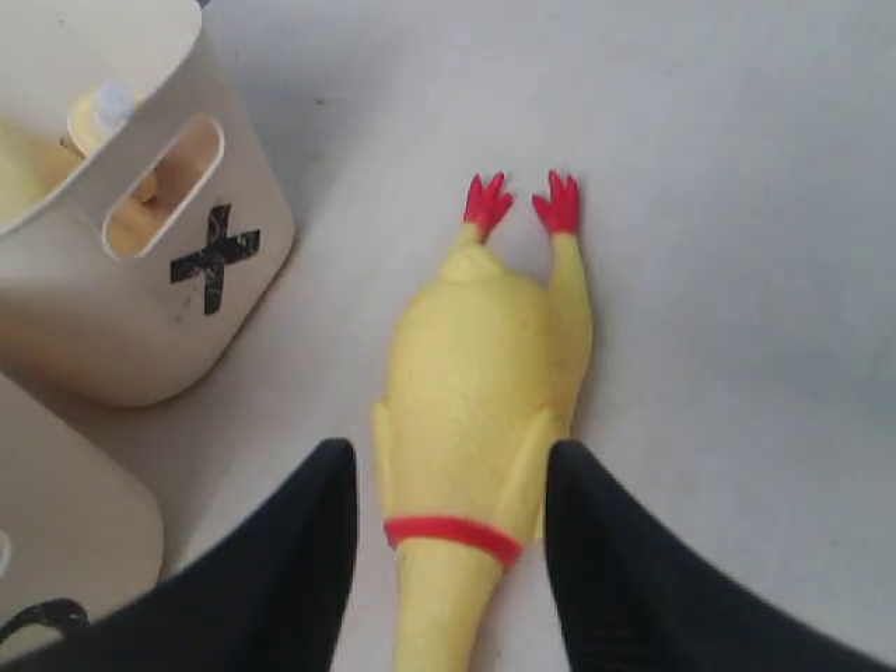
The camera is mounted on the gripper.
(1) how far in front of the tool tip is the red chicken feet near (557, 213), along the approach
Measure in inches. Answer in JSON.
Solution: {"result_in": 10.6}
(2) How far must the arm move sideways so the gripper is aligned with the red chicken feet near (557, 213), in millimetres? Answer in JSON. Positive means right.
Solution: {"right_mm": 59}
